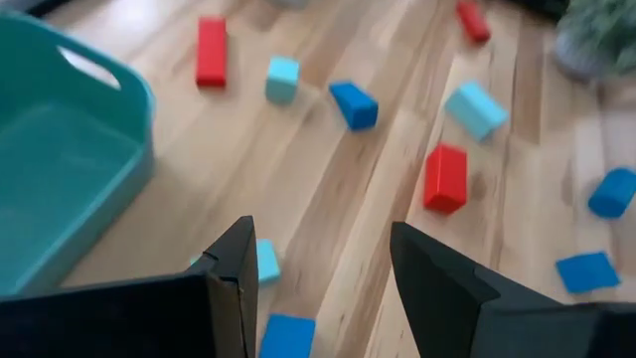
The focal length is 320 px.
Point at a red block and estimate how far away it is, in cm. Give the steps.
Location: (447, 164)
Endpoints: (444, 213), (447, 145)
Span in pixels = √((447 − 444)² + (213 − 145)²) = 68 px
Real span ≈ 6.7 cm
Depth = focal length × real span / span in pixels = 320 × 6.7 / 68 = 31.5 cm
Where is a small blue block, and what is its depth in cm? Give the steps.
Location: (586, 269)
Endpoints: (584, 254), (591, 290)
Span in pixels = √((591 − 584)² + (290 − 254)²) = 37 px
Real span ≈ 3.1 cm
Depth = focal length × real span / span in pixels = 320 × 3.1 / 37 = 26.8 cm
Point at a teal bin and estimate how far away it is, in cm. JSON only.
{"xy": [76, 139], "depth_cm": 26.7}
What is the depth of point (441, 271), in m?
0.070
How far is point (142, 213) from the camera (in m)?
0.255
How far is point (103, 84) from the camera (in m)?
0.240
